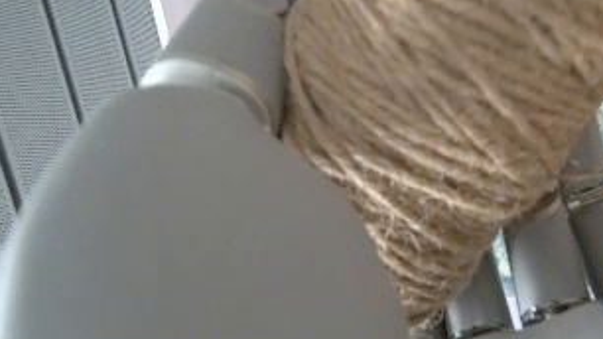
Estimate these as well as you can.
<question>What distance is there between the surface at (62, 99) and the spool at pixel (491, 54)?
(A) 610 centimetres
(B) 288 centimetres
(C) 1292 centimetres
(D) 136 centimetres</question>
<answer>D</answer>
<question>Checking: how far is the surface at (123, 48) from the surface at (503, 56)?
(A) 306 centimetres
(B) 153 centimetres
(C) 216 centimetres</question>
<answer>B</answer>
<question>Give an estimate of the distance between the surface at (326, 71) and the surface at (588, 32).
(A) 2 centimetres
(B) 4 centimetres</question>
<answer>B</answer>
<question>Between the surface at (572, 44) and the surface at (123, 48), which is further from where the shot was taken?
(A) the surface at (572, 44)
(B) the surface at (123, 48)</question>
<answer>B</answer>
<question>How much more depth does the surface at (62, 99) have than the surface at (588, 32)?
(A) 267 centimetres
(B) 122 centimetres</question>
<answer>B</answer>
<question>camera to the spool at pixel (491, 54) distance pls
(A) 7 centimetres
(B) 3 centimetres</question>
<answer>A</answer>
<question>Distance of the surface at (326, 71) from the lens?
(A) 18 centimetres
(B) 8 centimetres</question>
<answer>B</answer>
<question>How far away does the surface at (503, 56) sit from the point where this was shot?
(A) 6 centimetres
(B) 1 centimetre
(C) 2 centimetres
(D) 4 centimetres</question>
<answer>A</answer>
